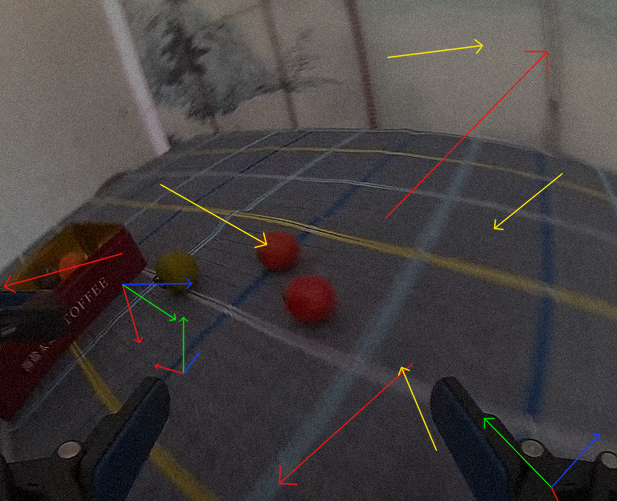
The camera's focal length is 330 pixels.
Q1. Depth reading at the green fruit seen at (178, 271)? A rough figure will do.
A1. 254 mm

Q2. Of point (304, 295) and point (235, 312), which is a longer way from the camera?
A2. point (235, 312)

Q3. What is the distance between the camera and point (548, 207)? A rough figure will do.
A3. 272 mm

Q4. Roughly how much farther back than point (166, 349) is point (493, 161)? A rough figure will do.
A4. 165 mm

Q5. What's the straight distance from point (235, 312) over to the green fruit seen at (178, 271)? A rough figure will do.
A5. 66 mm

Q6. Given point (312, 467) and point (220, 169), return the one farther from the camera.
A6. point (220, 169)

